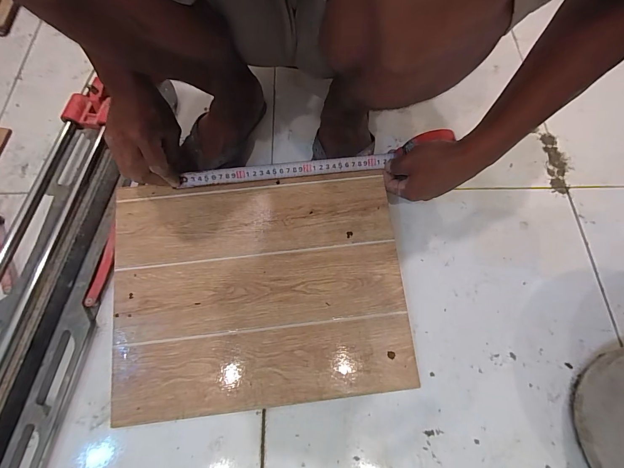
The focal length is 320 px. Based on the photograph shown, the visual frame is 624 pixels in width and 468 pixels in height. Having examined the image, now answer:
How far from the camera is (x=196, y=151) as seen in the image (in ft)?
1.668

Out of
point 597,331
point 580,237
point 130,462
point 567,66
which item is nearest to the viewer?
point 567,66

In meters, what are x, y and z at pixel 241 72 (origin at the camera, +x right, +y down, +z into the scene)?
(-0.105, -0.240, 0.470)

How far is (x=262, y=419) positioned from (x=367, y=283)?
0.224 meters

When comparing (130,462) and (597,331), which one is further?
(597,331)

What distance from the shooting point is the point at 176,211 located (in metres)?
0.462

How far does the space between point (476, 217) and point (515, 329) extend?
175 mm

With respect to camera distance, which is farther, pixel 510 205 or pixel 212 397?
pixel 510 205

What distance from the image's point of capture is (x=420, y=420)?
41.0 cm

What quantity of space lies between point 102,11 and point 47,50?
0.612m

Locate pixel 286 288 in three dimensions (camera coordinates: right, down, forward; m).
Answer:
(-0.035, 0.076, 0.440)

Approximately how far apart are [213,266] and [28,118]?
482 mm

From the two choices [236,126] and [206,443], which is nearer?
[206,443]

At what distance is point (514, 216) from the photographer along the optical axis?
0.513 metres

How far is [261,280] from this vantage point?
44.3 cm

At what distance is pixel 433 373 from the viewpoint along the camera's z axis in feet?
1.409

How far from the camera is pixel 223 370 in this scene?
1.358 feet

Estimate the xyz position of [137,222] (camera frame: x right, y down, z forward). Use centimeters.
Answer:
(-25.2, -1.7, 45.8)

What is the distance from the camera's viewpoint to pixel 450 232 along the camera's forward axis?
1.649 ft

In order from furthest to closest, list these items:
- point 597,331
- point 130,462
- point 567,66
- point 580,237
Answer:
point 580,237
point 597,331
point 130,462
point 567,66

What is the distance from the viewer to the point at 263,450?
15.64 inches

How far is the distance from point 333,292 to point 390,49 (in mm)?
314

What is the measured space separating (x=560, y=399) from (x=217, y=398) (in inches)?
17.68
